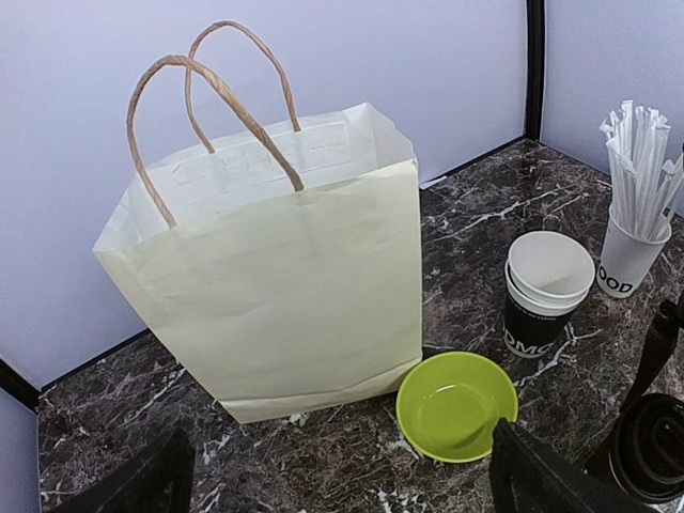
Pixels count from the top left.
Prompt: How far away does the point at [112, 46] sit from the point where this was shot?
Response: 0.331 m

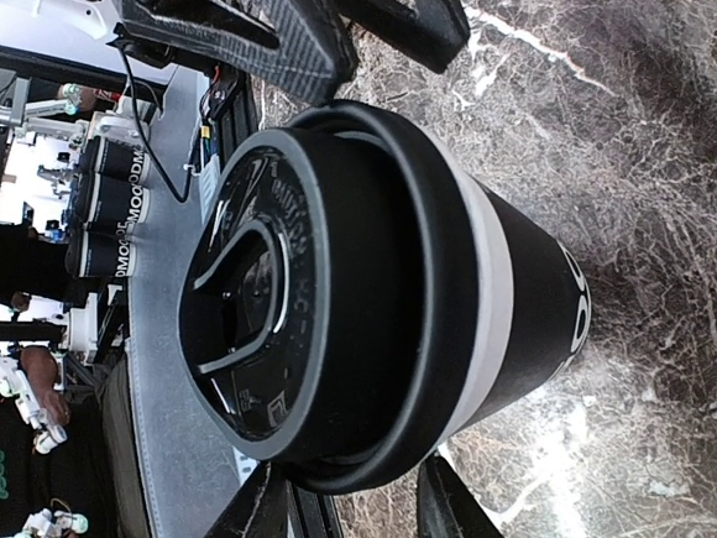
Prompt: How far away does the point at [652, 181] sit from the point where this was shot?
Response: 0.132 m

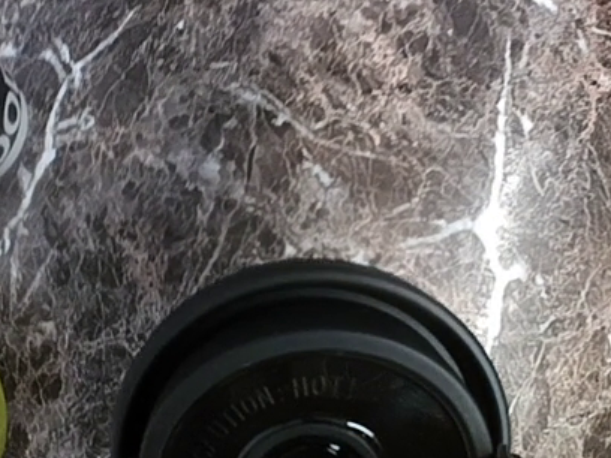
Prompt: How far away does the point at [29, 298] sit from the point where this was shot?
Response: 0.224 m

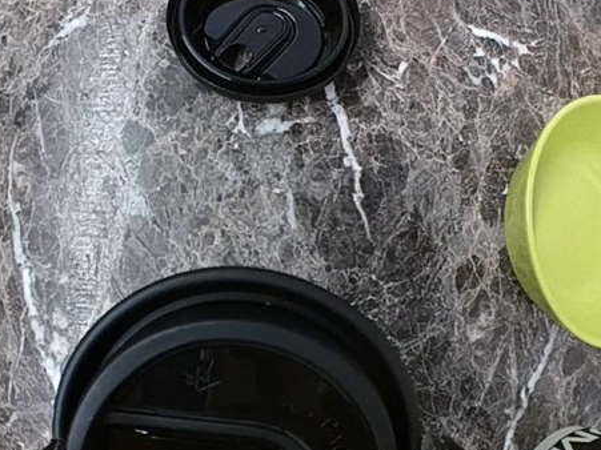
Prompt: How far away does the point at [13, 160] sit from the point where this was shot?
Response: 0.200 m

